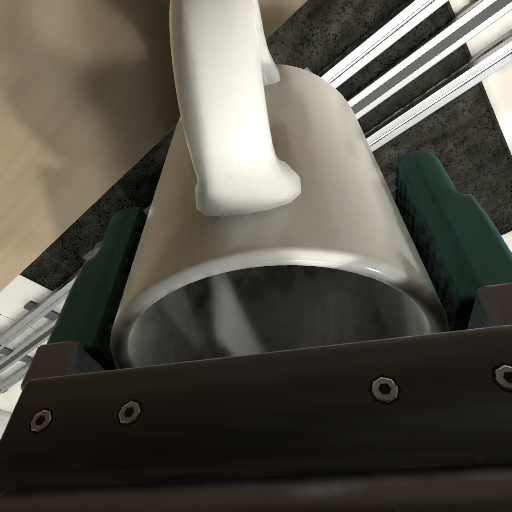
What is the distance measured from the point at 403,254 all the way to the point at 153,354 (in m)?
0.072

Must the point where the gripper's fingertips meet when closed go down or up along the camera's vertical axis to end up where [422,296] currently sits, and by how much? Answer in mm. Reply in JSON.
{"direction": "down", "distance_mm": 18}

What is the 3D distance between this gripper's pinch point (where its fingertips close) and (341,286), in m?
0.035

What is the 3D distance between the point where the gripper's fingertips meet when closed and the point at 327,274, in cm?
3.4

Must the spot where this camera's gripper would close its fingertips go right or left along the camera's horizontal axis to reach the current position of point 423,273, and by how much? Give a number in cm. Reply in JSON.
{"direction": "right", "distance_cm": 2.9}

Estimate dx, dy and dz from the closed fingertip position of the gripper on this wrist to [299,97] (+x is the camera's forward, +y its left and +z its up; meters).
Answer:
(-0.019, -0.007, 0.036)

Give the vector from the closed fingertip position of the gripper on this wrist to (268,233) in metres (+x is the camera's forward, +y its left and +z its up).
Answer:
(-0.062, 0.004, -0.006)

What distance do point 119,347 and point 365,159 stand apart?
0.254 ft

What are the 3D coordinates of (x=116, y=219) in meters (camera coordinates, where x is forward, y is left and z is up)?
(0.121, 0.044, 0.012)

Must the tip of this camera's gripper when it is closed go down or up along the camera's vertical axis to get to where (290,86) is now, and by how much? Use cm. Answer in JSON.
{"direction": "up", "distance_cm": 4.1}

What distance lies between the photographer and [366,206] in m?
0.081

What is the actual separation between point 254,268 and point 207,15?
112mm

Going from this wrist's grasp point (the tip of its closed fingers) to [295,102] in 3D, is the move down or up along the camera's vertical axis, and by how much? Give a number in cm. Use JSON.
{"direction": "up", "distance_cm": 3.3}

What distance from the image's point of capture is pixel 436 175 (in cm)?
9.9

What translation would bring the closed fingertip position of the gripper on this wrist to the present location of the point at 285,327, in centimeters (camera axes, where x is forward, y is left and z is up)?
(1.2, -0.5, -3.7)

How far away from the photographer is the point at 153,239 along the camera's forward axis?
0.278 ft

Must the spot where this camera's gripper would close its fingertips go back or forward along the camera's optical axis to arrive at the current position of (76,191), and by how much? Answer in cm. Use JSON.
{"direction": "forward", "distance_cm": 6.5}

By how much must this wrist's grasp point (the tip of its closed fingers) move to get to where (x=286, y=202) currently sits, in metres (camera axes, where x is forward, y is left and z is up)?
(-0.056, 0.000, 0.000)

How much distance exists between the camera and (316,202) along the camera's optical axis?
76mm

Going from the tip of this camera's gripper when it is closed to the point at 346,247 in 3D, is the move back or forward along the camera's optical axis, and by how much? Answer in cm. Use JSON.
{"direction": "back", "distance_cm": 6.3}
